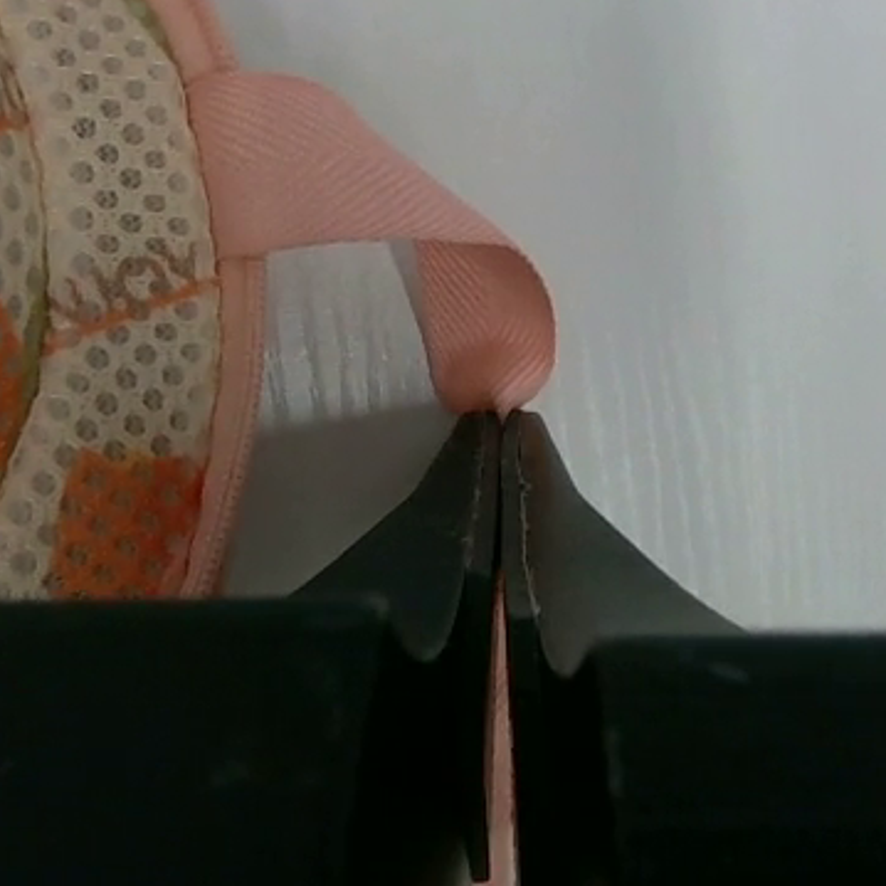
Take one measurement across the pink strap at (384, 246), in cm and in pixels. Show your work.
True size ≈ 6.5 cm
Opposite edges: (190, 119), (553, 357)
Size in the image = √((553 - 190)² + (357 - 119)²) = 434 px
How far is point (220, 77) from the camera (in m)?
0.130
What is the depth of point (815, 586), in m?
0.185
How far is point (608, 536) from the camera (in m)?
0.096
